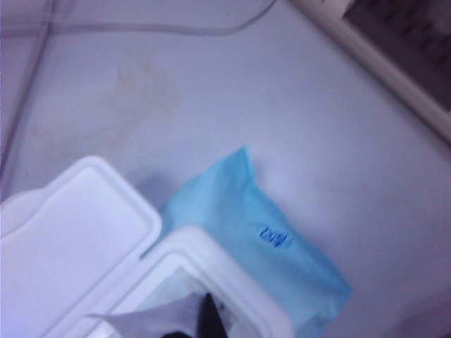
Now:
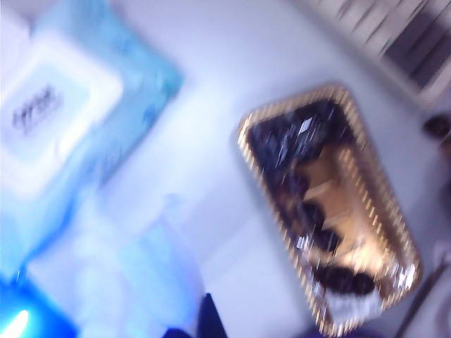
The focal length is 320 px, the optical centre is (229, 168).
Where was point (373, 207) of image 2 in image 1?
out of view
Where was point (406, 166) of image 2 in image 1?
out of view
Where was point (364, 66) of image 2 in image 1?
out of view
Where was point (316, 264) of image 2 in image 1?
out of view
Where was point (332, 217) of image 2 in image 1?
out of view
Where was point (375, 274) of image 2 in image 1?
out of view
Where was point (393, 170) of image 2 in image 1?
out of view
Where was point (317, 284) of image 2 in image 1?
out of view
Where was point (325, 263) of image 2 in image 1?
out of view
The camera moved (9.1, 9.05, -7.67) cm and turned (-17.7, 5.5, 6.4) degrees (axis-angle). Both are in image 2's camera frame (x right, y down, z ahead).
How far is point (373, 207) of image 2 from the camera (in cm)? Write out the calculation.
In image 1: out of view, so can't triangulate
Depth by eye: about 34.1 cm
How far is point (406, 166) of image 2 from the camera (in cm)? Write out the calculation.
In image 1: out of view, so can't triangulate
Depth by eye: about 36.4 cm
